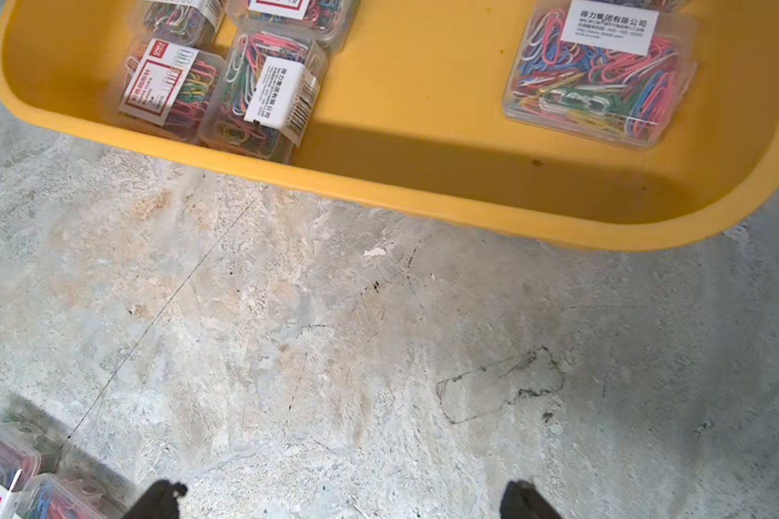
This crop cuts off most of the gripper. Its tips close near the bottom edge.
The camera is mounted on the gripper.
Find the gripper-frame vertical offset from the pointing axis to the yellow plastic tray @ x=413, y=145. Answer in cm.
up: 2.2 cm
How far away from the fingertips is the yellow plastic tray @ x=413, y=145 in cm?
18.8 cm
